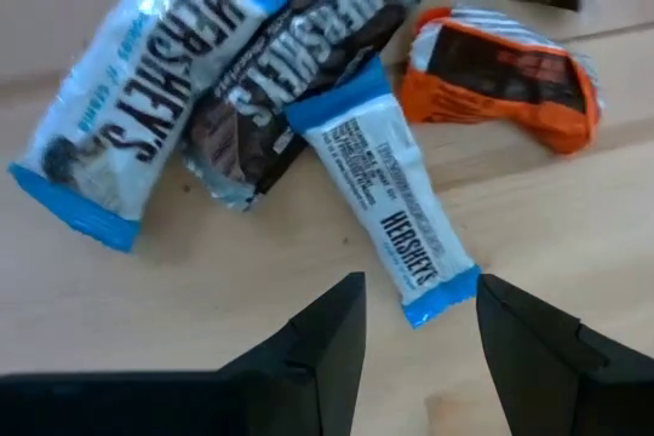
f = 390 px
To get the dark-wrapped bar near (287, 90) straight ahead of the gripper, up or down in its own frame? up
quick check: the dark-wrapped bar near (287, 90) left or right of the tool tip left
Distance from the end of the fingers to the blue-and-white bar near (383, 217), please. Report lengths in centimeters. 3.0 cm
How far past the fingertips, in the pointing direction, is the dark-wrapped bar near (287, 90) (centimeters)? 2.1 cm
